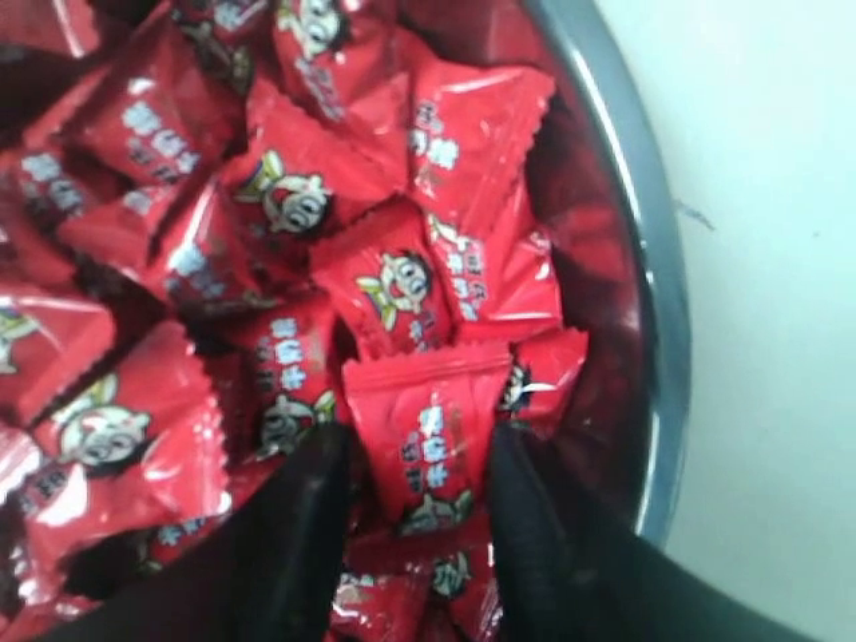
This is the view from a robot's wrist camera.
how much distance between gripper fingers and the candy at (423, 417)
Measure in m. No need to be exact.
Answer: around 0.01m
